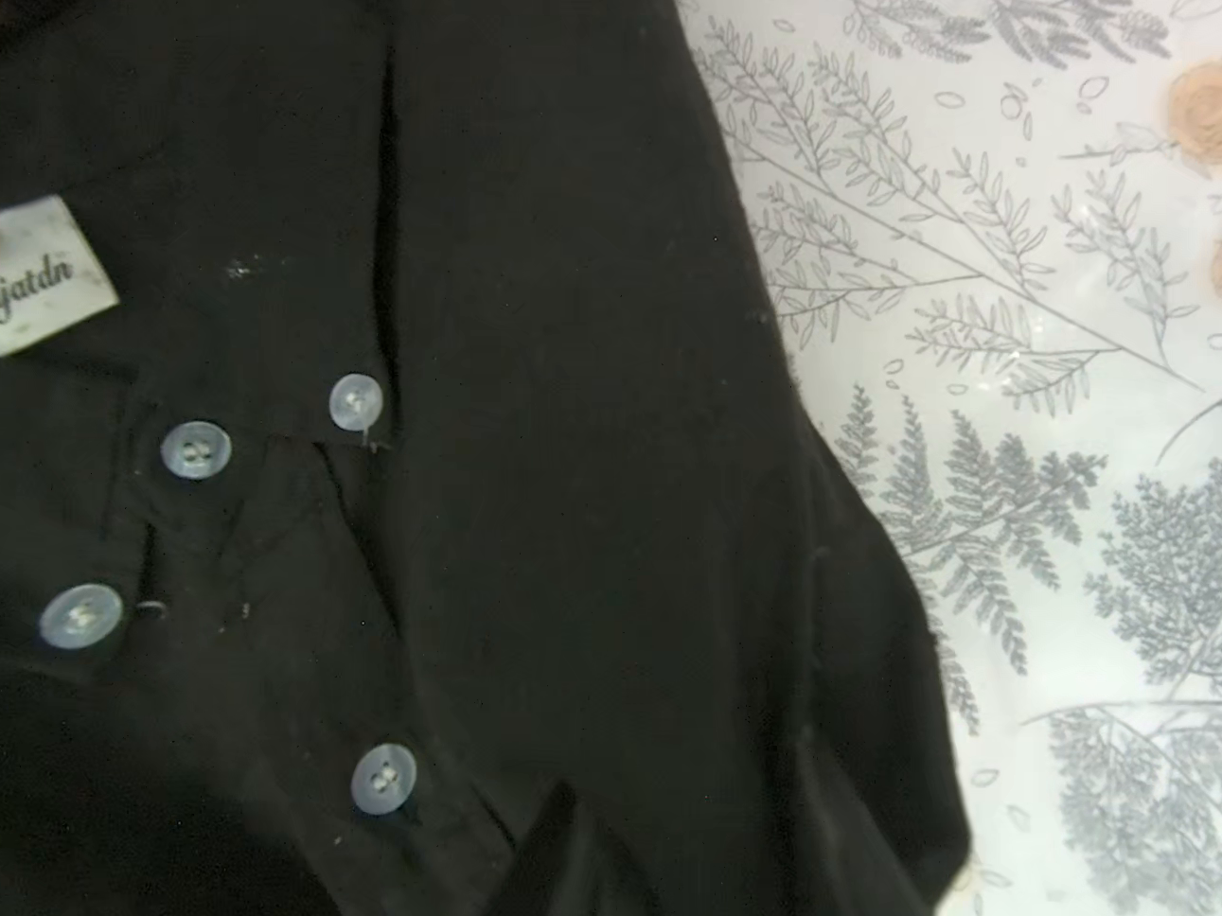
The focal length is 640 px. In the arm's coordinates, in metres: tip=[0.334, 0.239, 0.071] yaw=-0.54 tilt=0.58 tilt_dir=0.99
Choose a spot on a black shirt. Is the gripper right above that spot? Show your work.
Black shirt: at (461, 424)
Going straight down, the gripper lands at: (685, 661)
Offset right in the image ≈ -0.048 m
Offset up in the image ≈ 0.051 m
Image right, in the arm's axes = (cos(yaw), sin(yaw)) = (cos(-0.54), sin(-0.54)) = (0.858, -0.514)
Image up, in the arm's axes = (-sin(yaw), cos(yaw)) = (0.514, 0.858)
Move = offset right × image right + offset up × image up = -0.048 × (0.858, -0.514) + 0.051 × (0.514, 0.858) = (-0.015, 0.068) m
New position = tip + move = (0.334, 0.239) + (-0.015, 0.068) = (0.319, 0.307) m
Distance to move = √((-0.015)² + 0.068²) = 0.070 m
Lined up (within 0.02 m)? 0.070 ≥ 0.02, so no
